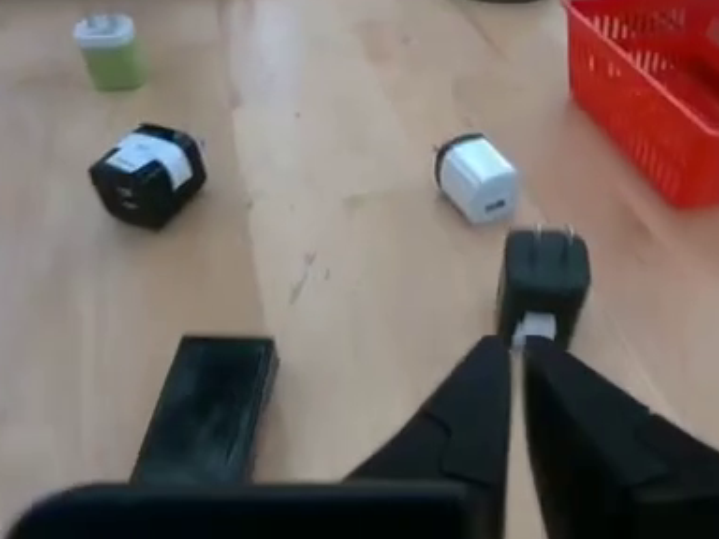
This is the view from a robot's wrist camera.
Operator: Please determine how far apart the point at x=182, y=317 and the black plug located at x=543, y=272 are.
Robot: ~14.8 centimeters
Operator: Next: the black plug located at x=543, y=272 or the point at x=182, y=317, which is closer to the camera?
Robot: the black plug located at x=543, y=272
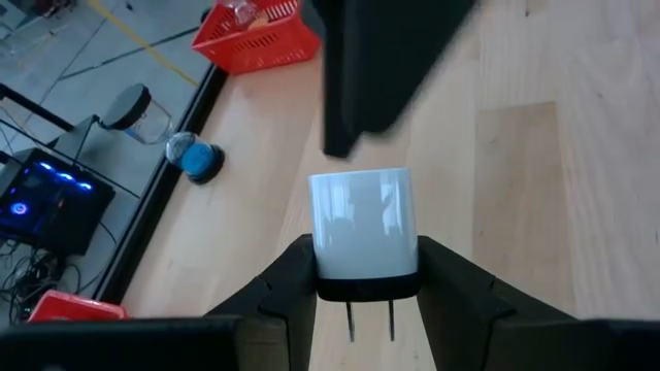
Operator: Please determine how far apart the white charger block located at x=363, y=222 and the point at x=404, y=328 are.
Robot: ~13.0 centimeters
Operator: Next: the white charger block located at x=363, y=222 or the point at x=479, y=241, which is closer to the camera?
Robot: the white charger block located at x=363, y=222
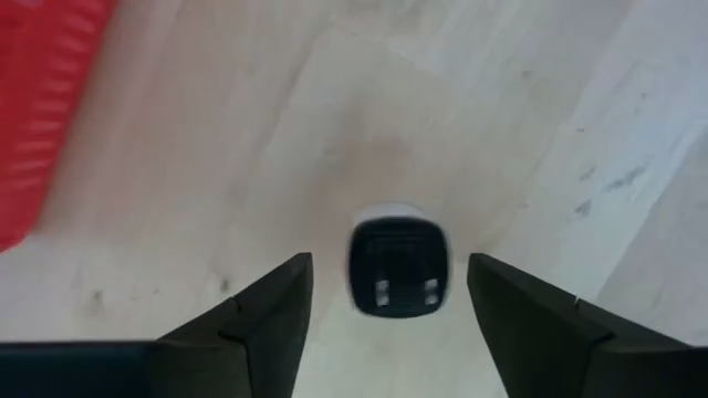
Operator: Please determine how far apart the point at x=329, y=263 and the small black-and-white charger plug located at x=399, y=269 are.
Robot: ~3.7 centimeters
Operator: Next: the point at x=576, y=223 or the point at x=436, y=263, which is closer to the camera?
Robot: the point at x=436, y=263
